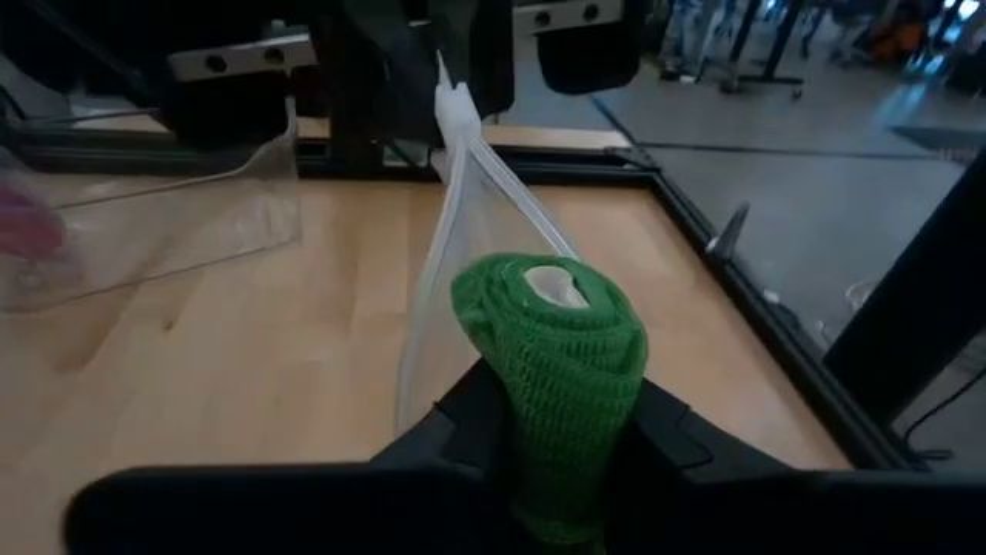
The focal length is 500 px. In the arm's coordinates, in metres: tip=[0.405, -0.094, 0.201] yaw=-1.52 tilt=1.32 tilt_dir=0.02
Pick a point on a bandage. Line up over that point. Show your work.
Bandage: at (550, 353)
Going straight down, the gripper lands at: (545, 365)
Offset right in the image ~ -0.005 m
Offset up in the image ~ -0.021 m (measured parallel to the ground, though from here the point appears above the landing spot)
Image right, in the arm's axes = (cos(yaw), sin(yaw)) = (cos(-1.52), sin(-1.52)) = (0.051, -0.999)
Image up, in the arm's axes = (-sin(yaw), cos(yaw)) = (0.999, 0.051)
Move = offset right * image right + offset up * image up = -0.005 * (0.051, -0.999) + (-0.021) * (0.999, 0.051) = (-0.021, 0.004) m
New position = tip + move = (0.405, -0.094) + (-0.021, 0.004) = (0.384, -0.090) m
Distance to move = sqrt((-0.021)**2 + 0.004**2) = 0.021 m
Lined up before moving (within 0.02 m)? 0.021 >= 0.02, so no
